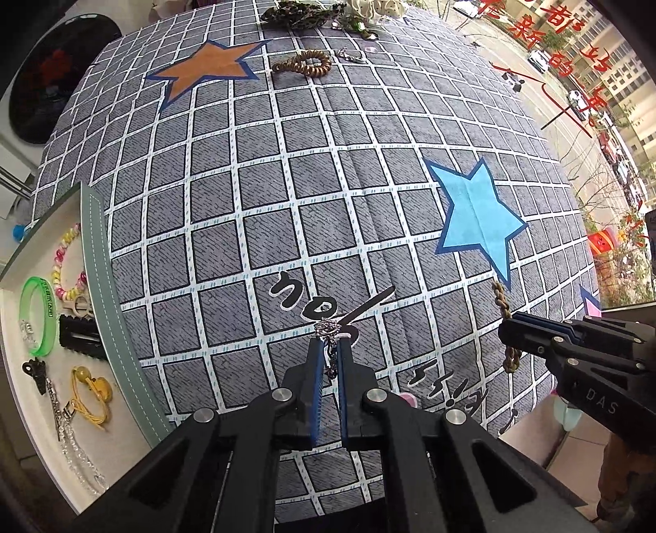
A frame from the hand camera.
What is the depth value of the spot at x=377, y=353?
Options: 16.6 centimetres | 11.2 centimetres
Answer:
16.6 centimetres
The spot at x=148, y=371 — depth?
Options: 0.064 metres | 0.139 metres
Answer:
0.139 metres
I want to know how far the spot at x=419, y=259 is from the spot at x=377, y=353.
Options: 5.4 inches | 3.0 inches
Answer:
3.0 inches
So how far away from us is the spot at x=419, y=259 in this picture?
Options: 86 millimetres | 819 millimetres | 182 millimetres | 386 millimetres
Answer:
182 millimetres
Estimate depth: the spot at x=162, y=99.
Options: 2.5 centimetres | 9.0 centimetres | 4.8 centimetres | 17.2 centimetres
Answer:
17.2 centimetres
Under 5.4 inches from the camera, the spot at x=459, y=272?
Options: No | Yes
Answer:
No
